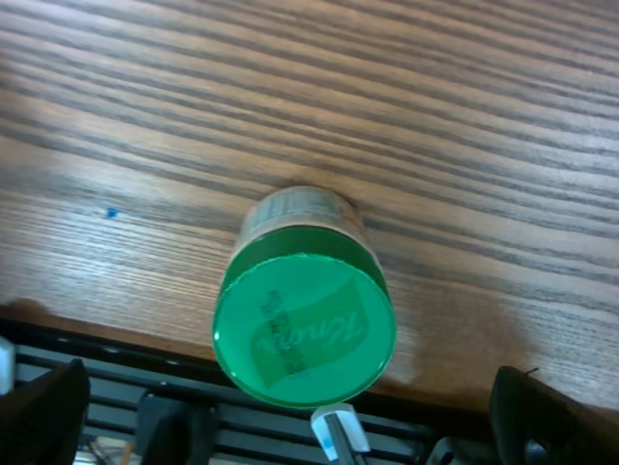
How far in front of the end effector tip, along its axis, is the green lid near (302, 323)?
48mm.
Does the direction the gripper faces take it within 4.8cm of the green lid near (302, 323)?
Yes.
